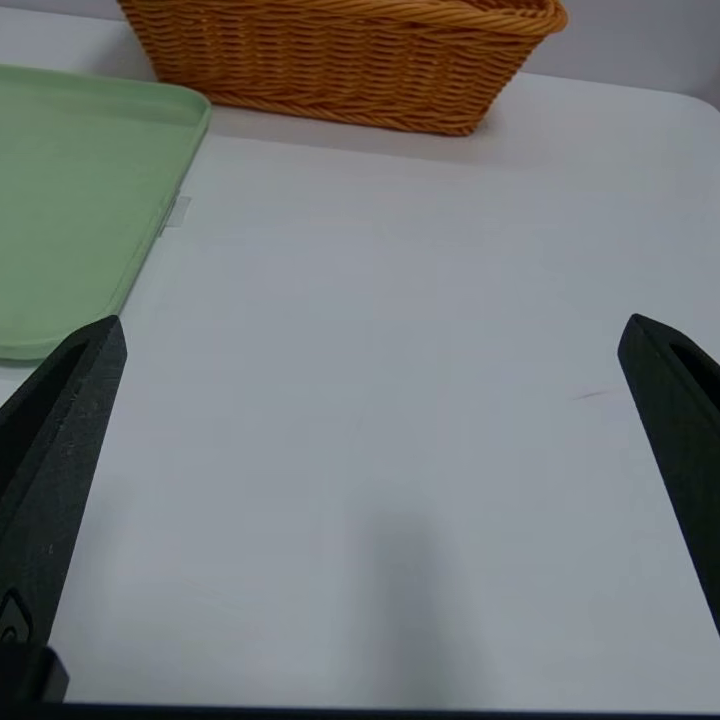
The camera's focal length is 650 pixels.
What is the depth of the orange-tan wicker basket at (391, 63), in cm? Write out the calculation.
Actual size ~ 24.3 cm
Opposite edges: (154, 67), (519, 67)
Size in pixels = 519 - 154 = 365 px
Distance = focal length * actual size / size in pixels = 650 * 24.3 / 365 = 43.3 cm
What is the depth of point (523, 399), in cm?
27.0
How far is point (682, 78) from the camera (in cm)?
57.4
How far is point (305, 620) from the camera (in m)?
0.192
